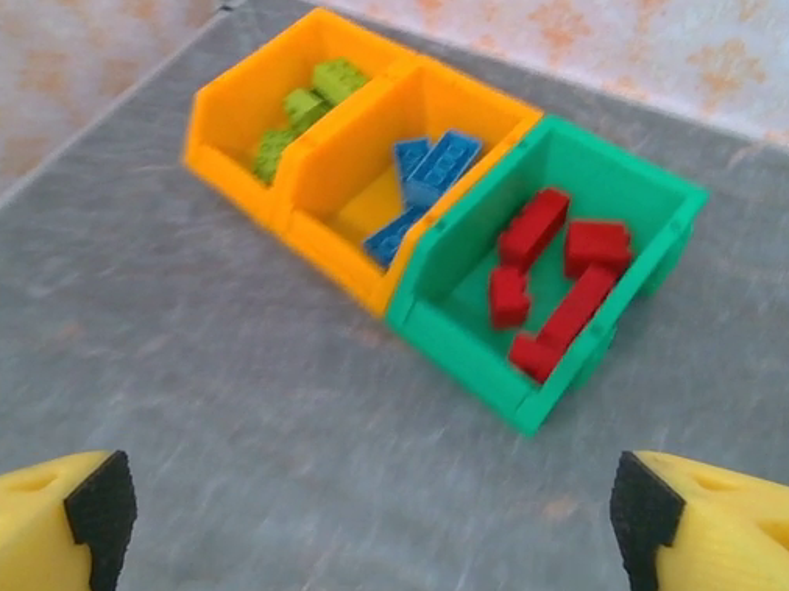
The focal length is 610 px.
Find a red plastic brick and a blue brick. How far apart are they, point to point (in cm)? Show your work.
Red plastic brick: at (541, 217), depth ≈ 43.6 cm
Blue brick: at (448, 161), depth ≈ 46.2 cm
Offset in the image plane ≈ 7.7 cm
Depth offset = 46.2 − 43.6 = 2.6 cm
Total distance = √(offset in the image plane² + depth offset²) = √(7.7² + 2.6²) = 8.1 cm
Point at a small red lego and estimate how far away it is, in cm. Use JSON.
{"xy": [590, 290], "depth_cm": 39.7}
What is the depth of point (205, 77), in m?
0.643
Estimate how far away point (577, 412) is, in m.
0.388
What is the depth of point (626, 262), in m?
0.409
